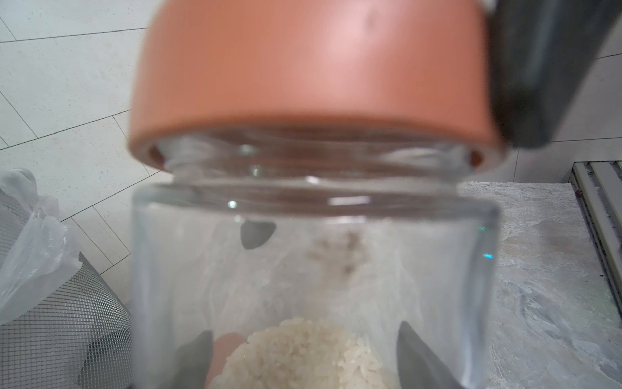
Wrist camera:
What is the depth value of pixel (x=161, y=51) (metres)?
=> roughly 0.055 metres
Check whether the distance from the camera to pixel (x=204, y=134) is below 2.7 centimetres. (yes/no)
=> no
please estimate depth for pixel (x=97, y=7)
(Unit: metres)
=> roughly 0.461 metres
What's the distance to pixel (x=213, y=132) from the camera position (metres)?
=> roughly 0.061 metres
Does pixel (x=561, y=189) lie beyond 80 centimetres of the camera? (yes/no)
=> no
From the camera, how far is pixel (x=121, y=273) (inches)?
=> roughly 19.3 inches
